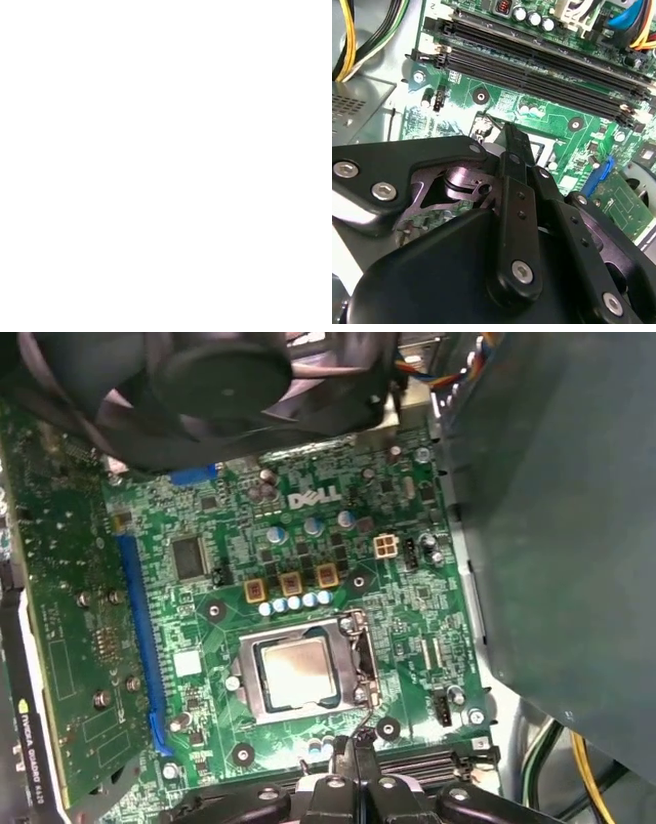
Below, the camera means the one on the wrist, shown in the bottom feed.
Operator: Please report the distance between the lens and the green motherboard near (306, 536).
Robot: 206 mm
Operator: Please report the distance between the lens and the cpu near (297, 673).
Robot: 199 mm
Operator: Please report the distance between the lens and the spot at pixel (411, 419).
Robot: 192 mm
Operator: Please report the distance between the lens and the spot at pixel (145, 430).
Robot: 136 mm
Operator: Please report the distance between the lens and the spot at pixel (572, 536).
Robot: 111 mm
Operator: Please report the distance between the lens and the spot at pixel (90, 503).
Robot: 182 mm
